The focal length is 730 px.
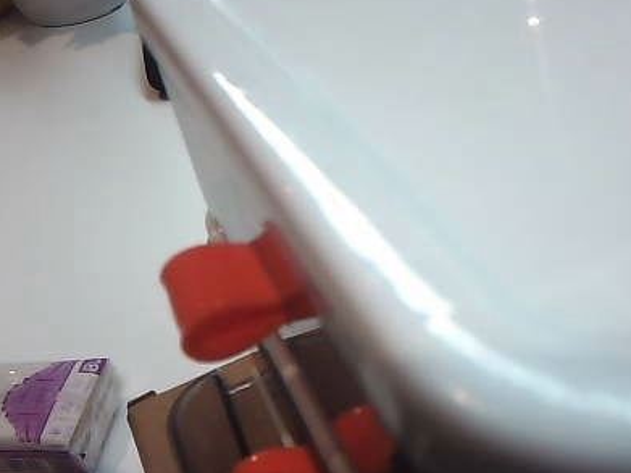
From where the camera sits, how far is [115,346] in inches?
16.76

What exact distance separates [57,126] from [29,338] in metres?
0.270

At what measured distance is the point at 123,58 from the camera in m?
0.761

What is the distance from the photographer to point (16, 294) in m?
0.479

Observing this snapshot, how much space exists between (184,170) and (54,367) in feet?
0.759

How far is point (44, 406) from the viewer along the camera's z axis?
351 mm

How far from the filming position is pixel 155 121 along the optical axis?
2.108 feet

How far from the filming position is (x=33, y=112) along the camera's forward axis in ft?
2.266

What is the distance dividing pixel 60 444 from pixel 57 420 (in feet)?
0.043

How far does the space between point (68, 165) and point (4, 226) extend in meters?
0.081

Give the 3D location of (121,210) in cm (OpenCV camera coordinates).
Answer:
(-13.6, -1.8, 53.9)

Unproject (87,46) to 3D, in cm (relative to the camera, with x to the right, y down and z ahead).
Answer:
(-23.5, -19.9, 80.2)

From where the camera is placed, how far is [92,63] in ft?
2.504

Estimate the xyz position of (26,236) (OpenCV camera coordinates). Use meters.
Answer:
(-0.197, 0.000, 0.530)

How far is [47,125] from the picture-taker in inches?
26.19

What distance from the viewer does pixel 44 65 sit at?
2.546 ft
